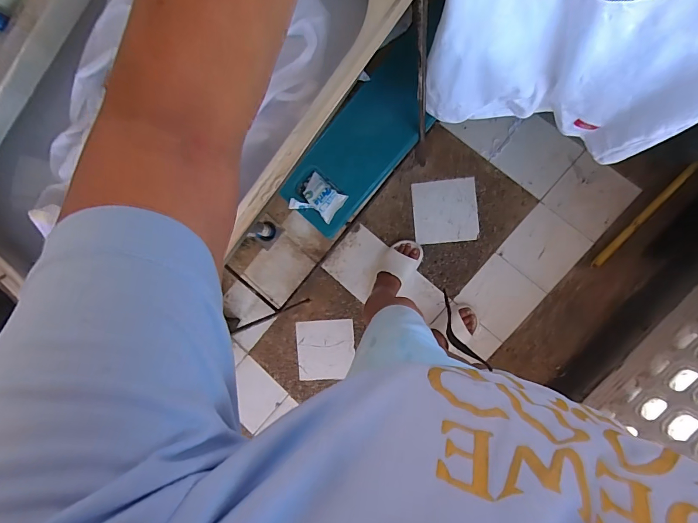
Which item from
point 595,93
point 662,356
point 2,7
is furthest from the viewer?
point 662,356

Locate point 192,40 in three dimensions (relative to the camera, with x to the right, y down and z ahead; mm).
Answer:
(-69, -98, 163)

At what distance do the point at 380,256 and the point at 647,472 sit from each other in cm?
102.0

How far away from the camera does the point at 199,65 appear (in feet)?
0.553

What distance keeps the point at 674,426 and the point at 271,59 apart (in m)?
1.015

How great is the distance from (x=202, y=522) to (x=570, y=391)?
1.213 metres

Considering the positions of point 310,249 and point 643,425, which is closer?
point 643,425

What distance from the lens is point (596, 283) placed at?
111.2 cm

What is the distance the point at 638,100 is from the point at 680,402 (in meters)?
0.661

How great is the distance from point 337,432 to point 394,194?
108.6 centimetres

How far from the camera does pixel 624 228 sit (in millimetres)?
1078

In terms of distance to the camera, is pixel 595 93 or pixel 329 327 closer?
pixel 595 93

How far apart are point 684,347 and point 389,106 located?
2.981 ft

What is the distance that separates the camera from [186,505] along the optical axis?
0.370 ft

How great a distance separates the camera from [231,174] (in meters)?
0.217

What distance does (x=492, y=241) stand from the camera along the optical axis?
115.0 cm

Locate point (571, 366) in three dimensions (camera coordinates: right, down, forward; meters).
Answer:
(0.682, 0.320, 1.137)

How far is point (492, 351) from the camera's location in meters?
1.141

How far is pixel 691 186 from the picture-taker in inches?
39.87

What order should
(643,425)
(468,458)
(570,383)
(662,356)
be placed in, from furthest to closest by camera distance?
(570,383) > (662,356) > (643,425) > (468,458)

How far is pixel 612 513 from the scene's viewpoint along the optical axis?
0.157 metres

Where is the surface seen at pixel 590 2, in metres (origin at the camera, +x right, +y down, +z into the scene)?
(0.245, -0.264, 0.373)
